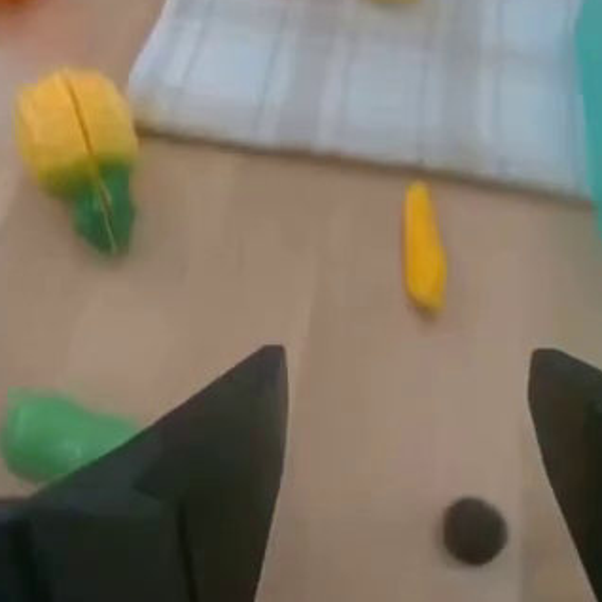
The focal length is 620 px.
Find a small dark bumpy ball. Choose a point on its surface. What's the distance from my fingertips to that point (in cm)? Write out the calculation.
Where the fingertips would meet: pixel (397, 385), depth ≈ 10.9 cm
Small dark bumpy ball: pixel (474, 523), depth ≈ 23.2 cm
Ahead = object depth − fingertip depth = 23.2 − 10.9 = 12.3 cm
Right of the fingertips ≈ 4.1 cm
Down from the fingertips ≈ 7.3 cm
Distance = √(ahead² + right² + down²) = √(12.3² + 4.1² + 7.3²) = 14.9 cm
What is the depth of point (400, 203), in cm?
29.3
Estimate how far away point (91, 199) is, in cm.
25.0
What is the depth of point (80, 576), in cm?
4.3
